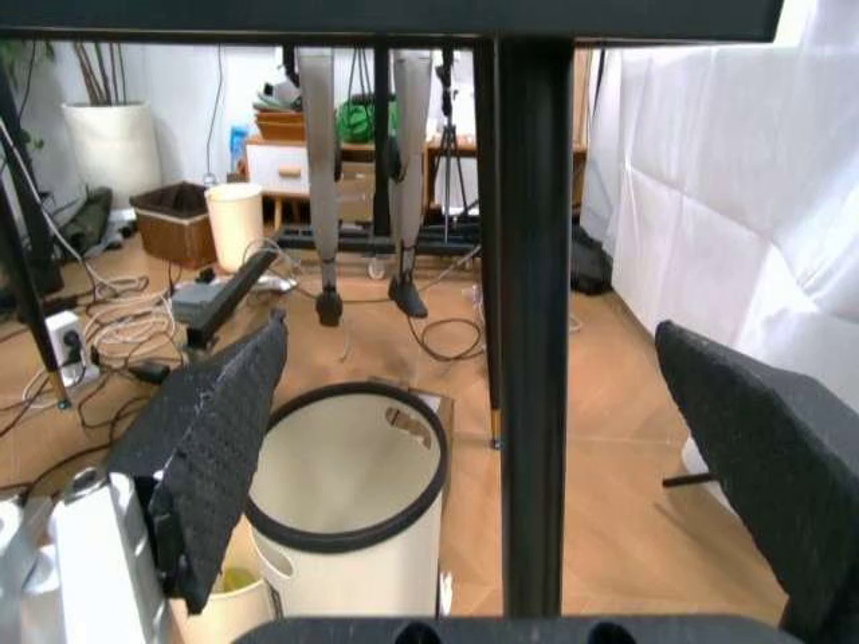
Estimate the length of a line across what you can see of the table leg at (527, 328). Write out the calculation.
True size ~ 4.3 cm
Edges: (501, 328), (567, 329)
Size in pixels = sqrt((567 - 501)**2 + (329 - 328)**2) = 66 px
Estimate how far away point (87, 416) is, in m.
1.21
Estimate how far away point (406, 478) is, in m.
0.57
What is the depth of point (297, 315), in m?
1.70
